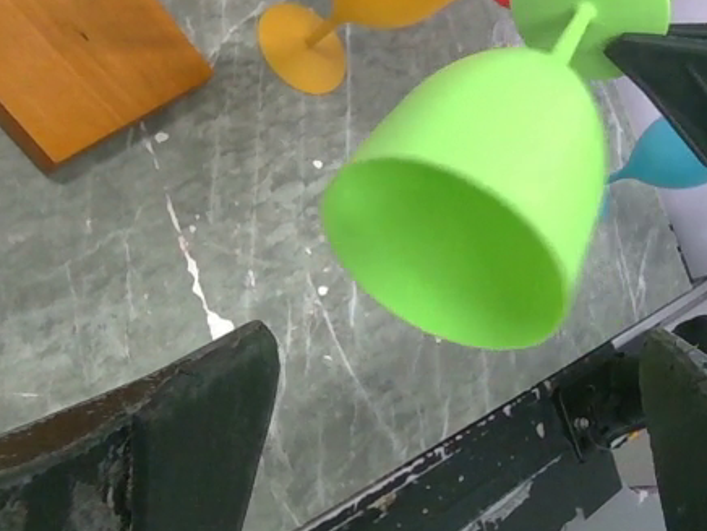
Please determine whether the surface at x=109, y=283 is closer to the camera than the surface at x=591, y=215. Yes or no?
No.

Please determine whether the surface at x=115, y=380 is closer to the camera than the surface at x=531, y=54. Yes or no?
No.

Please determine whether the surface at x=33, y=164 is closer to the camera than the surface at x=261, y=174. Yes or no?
Yes.

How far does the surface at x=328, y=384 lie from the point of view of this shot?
48 centimetres, roughly.

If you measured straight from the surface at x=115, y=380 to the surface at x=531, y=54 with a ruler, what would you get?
Roughly 29 centimetres in a straight line.

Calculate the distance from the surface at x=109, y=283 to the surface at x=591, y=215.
It's about 29 centimetres.

